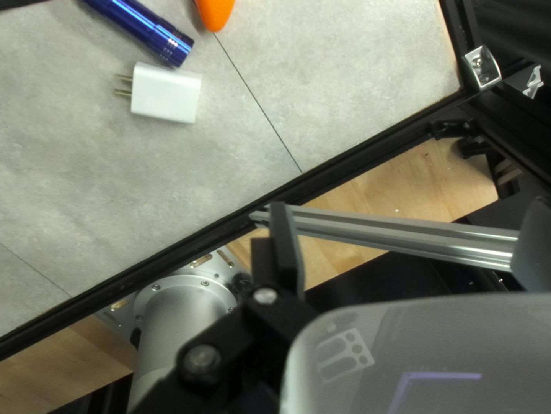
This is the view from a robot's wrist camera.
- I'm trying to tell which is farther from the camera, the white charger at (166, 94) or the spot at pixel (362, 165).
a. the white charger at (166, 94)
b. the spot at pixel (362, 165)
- b
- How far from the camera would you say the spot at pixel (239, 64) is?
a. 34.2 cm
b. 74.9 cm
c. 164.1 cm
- a
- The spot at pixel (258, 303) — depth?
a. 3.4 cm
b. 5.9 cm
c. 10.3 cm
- c
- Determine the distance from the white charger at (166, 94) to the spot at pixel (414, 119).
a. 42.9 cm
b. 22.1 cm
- b
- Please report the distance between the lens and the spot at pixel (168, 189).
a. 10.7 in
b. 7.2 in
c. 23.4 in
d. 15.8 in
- d
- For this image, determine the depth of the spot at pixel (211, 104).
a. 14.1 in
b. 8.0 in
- a
